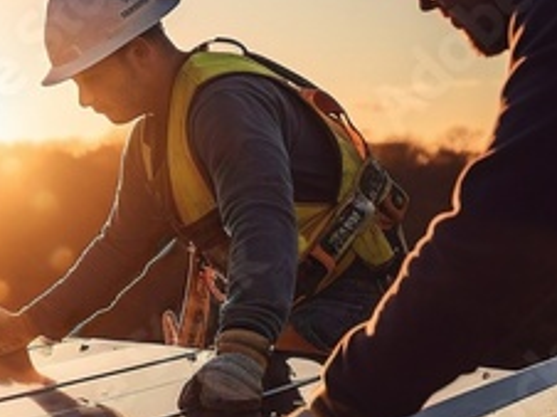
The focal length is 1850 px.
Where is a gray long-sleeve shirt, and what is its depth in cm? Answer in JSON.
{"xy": [247, 198], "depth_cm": 313.0}
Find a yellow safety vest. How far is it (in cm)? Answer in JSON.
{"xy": [314, 220], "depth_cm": 354.1}
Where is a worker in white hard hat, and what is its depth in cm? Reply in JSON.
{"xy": [213, 191], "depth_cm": 342.6}
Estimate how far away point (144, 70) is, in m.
3.474
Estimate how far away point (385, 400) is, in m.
2.305
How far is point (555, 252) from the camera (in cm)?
216.5
